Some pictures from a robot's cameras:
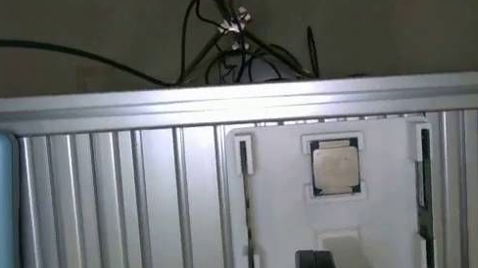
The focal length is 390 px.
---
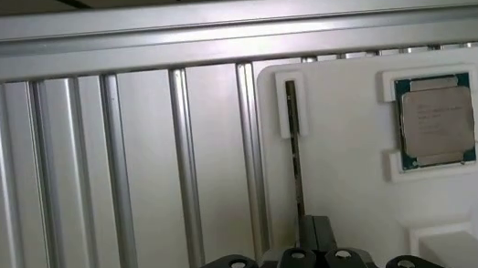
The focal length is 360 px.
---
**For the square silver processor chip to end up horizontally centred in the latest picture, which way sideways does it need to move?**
left

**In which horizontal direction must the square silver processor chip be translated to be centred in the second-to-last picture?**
left

